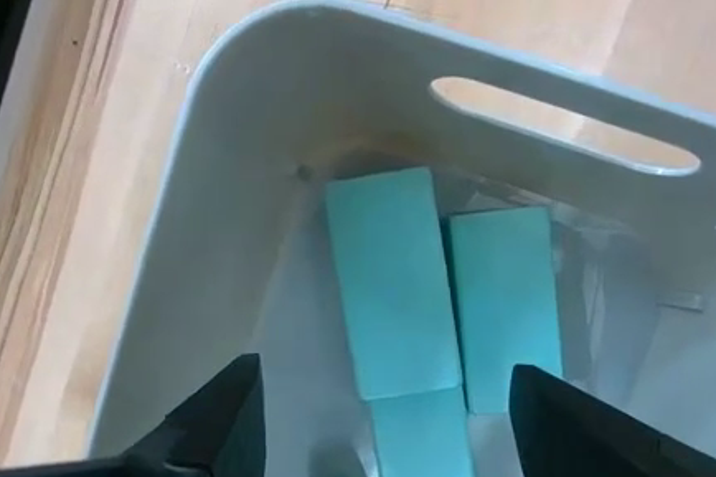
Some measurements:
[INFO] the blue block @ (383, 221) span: 0.06 m.
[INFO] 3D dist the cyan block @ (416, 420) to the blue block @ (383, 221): 0.06 m.
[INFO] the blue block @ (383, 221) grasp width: 0.03 m.
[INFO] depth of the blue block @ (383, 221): 0.14 m.
